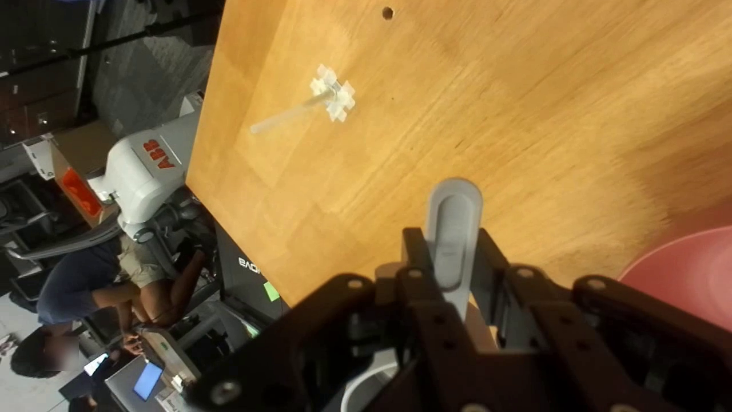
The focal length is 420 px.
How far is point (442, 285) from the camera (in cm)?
16.0
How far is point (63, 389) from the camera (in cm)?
389.4
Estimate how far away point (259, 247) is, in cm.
67.0
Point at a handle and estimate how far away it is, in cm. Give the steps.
Position in the image: (455, 240)
Opposite edges: (427, 245), (475, 252)
Apparent size = √((475 - 427)² + (252 - 245)²) = 49 px
True size ≈ 1.8 cm
Depth = focal length · true size / apparent size = 420 · 1.8 / 49 = 15.4 cm
